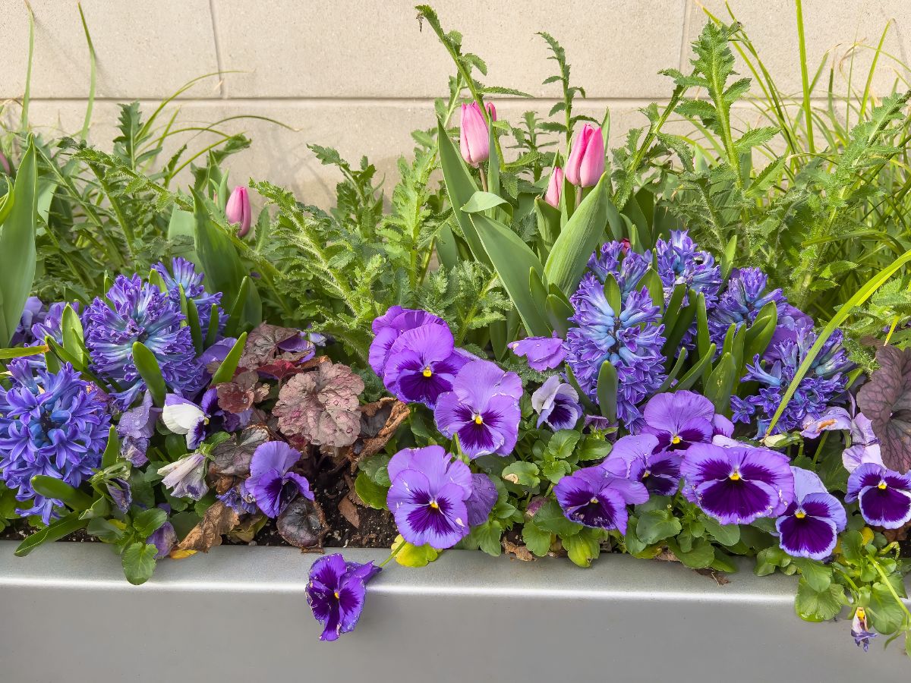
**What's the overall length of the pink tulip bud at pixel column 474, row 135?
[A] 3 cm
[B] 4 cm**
B

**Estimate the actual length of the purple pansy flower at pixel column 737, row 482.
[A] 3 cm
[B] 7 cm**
B

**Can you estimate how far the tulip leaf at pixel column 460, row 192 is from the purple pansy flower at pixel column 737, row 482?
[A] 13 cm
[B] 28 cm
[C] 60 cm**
B

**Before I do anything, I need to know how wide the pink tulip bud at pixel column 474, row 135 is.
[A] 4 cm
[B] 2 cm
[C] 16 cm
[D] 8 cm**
B

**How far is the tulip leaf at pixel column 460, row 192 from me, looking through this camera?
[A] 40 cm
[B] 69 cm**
B

